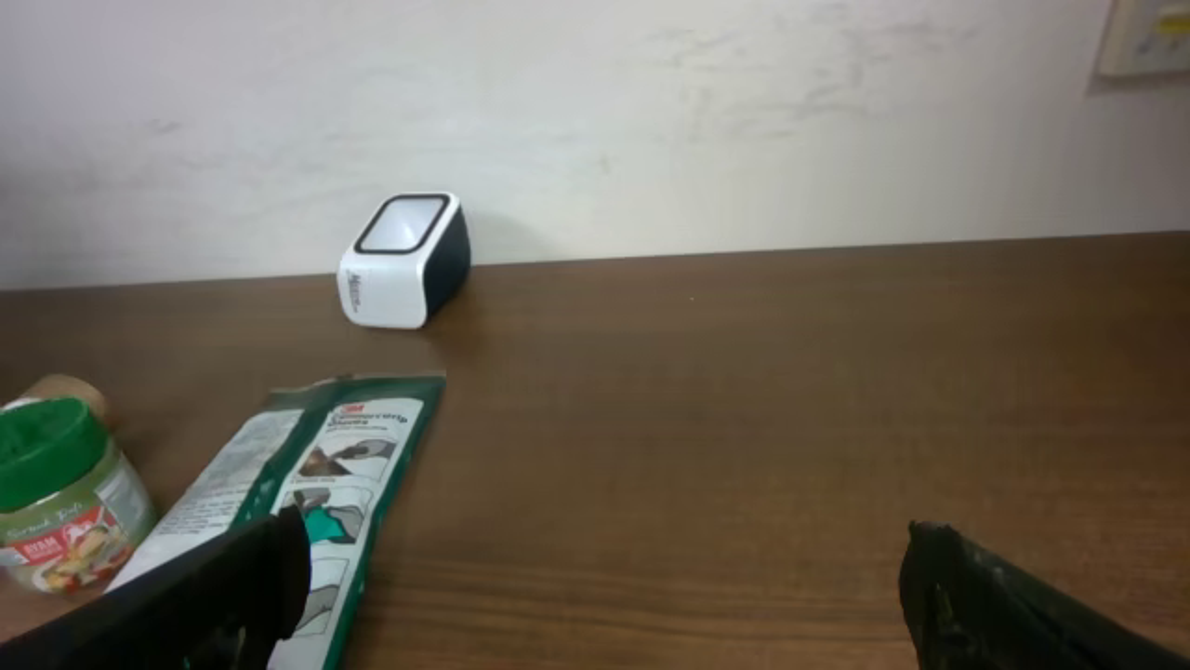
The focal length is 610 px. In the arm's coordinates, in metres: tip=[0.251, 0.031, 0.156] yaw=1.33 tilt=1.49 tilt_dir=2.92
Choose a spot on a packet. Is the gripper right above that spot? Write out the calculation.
Packet: pixel (317, 456)
Spot straight below the gripper: below the image
Gap right in the image: about -0.187 m
Gap up in the image: about 0.213 m
Image right, in the arm's axes = (cos(yaw), sin(yaw)) = (cos(1.33), sin(1.33)) = (0.238, 0.971)
Image up, in the arm's axes = (-sin(yaw), cos(yaw)) = (-0.971, 0.238)
Move = gap right * image right + gap up * image up = -0.187 * (0.238, 0.971) + 0.213 * (-0.971, 0.238) = (-0.251, -0.131) m
Goal = tip + move = (0.251, 0.031) + (-0.251, -0.131) = (0.000, -0.100) m
Distance to move = sqrt((-0.251)^2 + (-0.131)^2) = 0.283 m
Lined up (within 0.02 m)? 0.283 >= 0.02, so no
